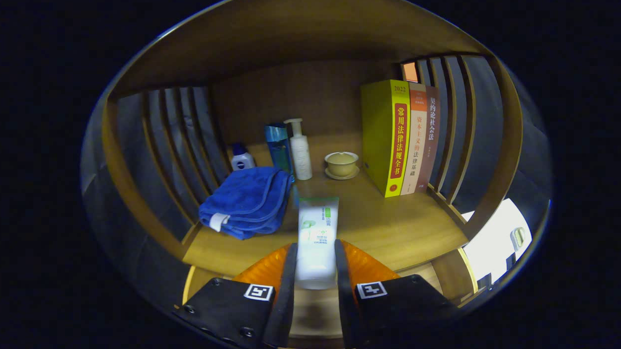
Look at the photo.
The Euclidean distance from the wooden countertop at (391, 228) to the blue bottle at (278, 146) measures 315 mm.
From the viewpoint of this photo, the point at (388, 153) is 291 mm away.
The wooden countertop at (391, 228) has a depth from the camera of 248 mm.
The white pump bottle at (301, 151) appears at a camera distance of 411 mm.
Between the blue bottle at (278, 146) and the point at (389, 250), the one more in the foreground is the point at (389, 250).
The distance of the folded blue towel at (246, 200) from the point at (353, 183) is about 262 mm.
